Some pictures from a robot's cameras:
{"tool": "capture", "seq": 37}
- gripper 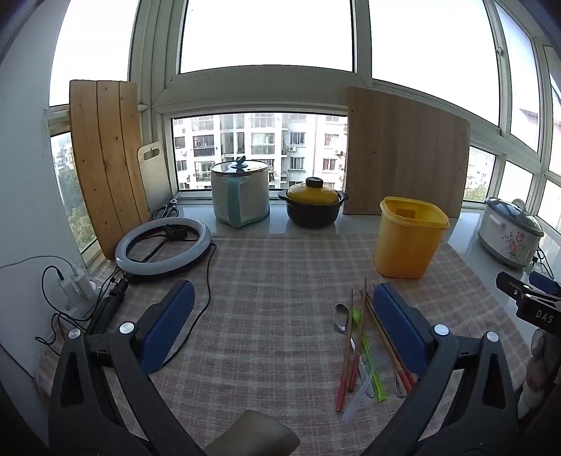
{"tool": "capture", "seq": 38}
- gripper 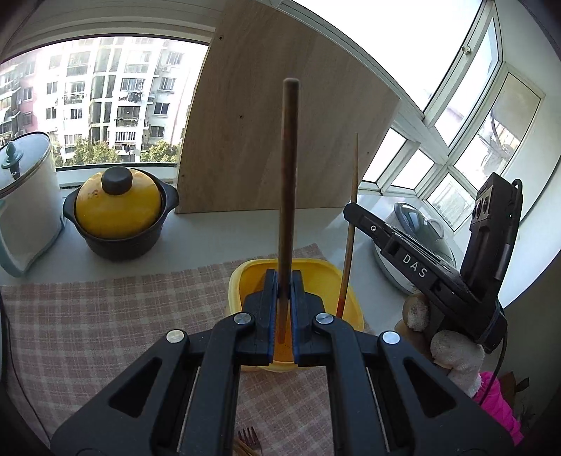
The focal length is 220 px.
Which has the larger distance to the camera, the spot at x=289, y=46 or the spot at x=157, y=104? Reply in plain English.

Farther: the spot at x=157, y=104

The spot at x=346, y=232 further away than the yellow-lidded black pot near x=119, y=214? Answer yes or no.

yes

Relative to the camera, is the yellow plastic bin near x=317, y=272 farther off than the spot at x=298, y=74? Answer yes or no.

no

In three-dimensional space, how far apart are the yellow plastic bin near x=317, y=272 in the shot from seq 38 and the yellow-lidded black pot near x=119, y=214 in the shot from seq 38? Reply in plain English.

My estimate is 27.7 centimeters.

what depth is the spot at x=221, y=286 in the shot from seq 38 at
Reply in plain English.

Estimated at 32.9 centimeters.

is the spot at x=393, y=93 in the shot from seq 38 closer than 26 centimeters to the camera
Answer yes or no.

no

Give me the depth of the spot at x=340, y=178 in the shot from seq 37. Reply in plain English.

77.9 centimeters or so.

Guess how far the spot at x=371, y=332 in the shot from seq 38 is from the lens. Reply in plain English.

Roughly 37.4 centimeters.

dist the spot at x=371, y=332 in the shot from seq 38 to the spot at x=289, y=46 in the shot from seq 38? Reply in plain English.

Somewhere around 56.0 centimeters.

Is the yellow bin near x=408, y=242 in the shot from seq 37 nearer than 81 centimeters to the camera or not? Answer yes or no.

yes

